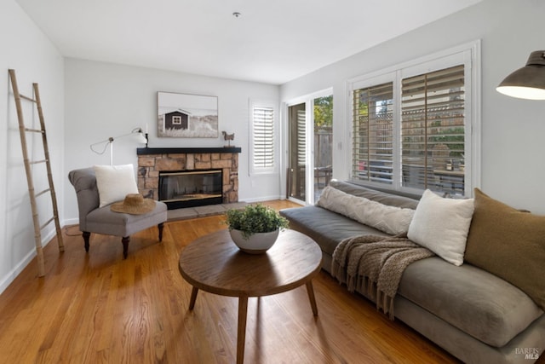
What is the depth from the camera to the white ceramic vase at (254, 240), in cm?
179.8
